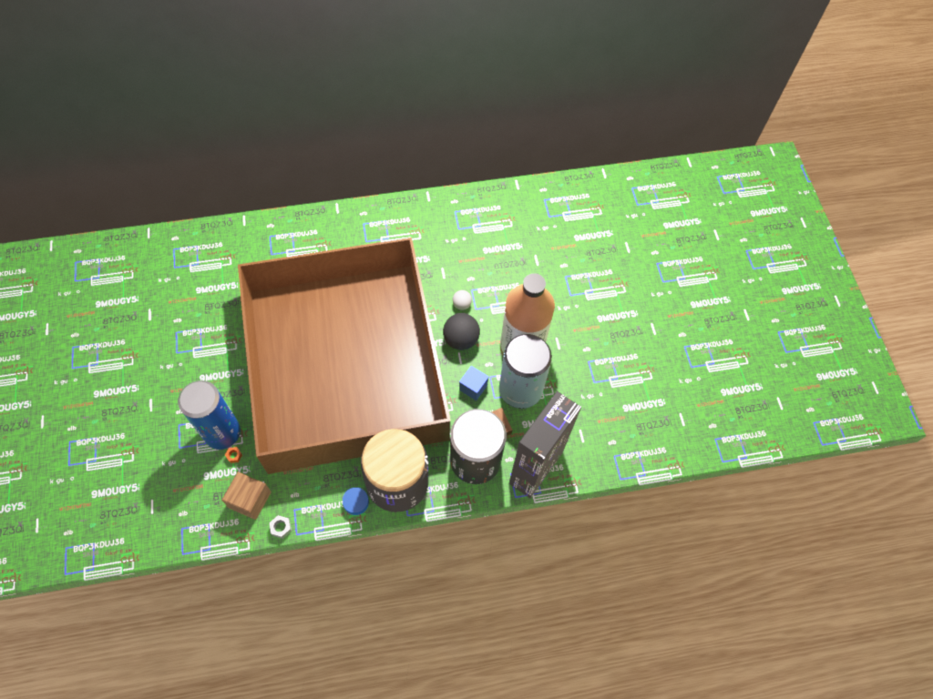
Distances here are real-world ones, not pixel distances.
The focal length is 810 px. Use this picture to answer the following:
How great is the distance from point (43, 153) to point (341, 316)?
0.542m

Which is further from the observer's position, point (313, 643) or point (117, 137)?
point (313, 643)

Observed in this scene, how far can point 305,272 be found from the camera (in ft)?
4.132

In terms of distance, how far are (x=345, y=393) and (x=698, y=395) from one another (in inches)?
20.84

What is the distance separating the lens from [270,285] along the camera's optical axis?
4.170ft

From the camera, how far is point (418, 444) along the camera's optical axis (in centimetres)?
106.2

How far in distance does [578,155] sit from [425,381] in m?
0.589

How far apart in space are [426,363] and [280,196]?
484 millimetres

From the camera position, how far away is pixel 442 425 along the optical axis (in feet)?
3.671

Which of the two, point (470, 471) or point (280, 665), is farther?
point (280, 665)

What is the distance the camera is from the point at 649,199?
138.0 centimetres

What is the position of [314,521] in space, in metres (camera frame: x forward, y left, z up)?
(1.123, 0.210, -0.239)

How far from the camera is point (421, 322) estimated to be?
126.1cm

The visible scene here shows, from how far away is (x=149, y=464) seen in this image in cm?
115.3

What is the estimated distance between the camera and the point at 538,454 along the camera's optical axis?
0.990 m

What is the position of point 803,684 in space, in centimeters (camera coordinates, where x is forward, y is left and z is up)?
(184.5, -76.6, -76.4)

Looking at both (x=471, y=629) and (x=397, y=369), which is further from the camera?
(x=471, y=629)
